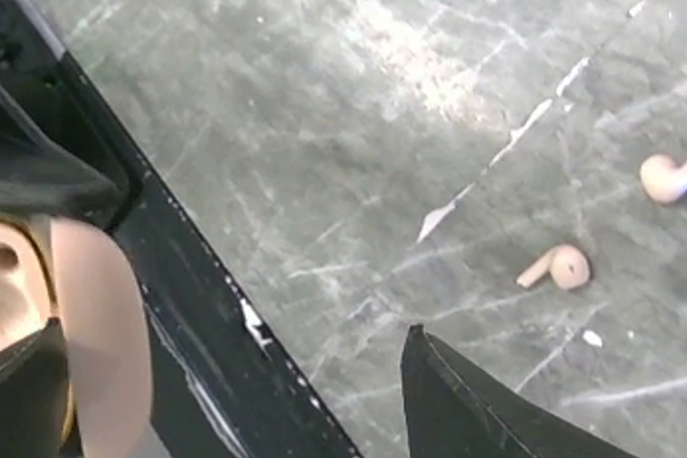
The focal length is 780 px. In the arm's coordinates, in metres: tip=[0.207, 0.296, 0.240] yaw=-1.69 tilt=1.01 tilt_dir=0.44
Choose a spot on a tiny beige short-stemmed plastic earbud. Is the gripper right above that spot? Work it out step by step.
Tiny beige short-stemmed plastic earbud: pixel (666, 181)
Spot straight below the gripper: (605, 263)
Gap right in the picture ≈ 0.025 m
Gap up in the picture ≈ 0.033 m
Picture right, in the arm's axes = (cos(yaw), sin(yaw)) = (cos(-1.69), sin(-1.69)) = (-0.119, -0.993)
Picture up, in the arm's axes = (-sin(yaw), cos(yaw)) = (0.993, -0.119)
Move = gap right * picture right + gap up * picture up = 0.025 * (-0.119, -0.993) + 0.033 * (0.993, -0.119) = (0.030, -0.029) m
Goal = tip + move = (0.207, 0.296) + (0.030, -0.029) = (0.237, 0.267) m
Distance to move = sqrt(0.030^2 + (-0.029)^2) = 0.042 m
Lined up (within 0.02 m)? 0.042 >= 0.02, so no
